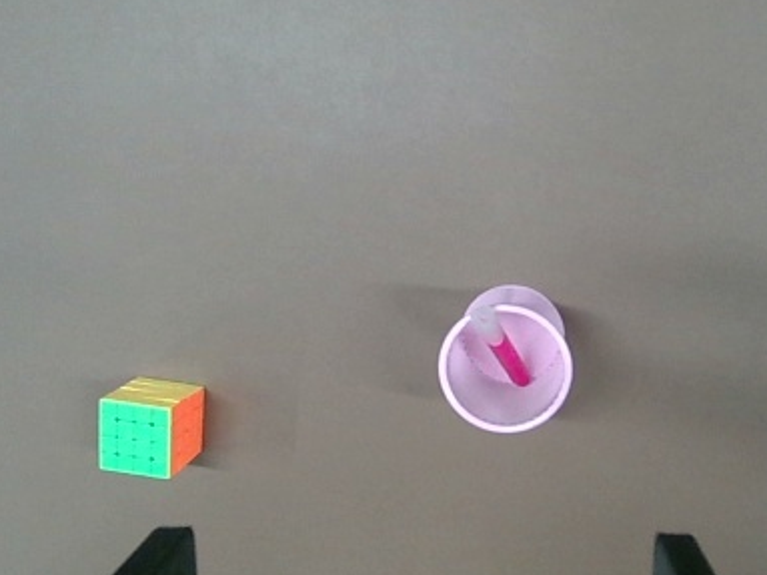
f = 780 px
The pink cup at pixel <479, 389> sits 59.1 cm from the camera.
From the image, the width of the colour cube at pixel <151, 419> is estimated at 8.0 cm.
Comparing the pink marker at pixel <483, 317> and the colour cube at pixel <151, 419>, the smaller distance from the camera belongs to the pink marker.
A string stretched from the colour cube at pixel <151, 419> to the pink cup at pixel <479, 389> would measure 25.8 cm.
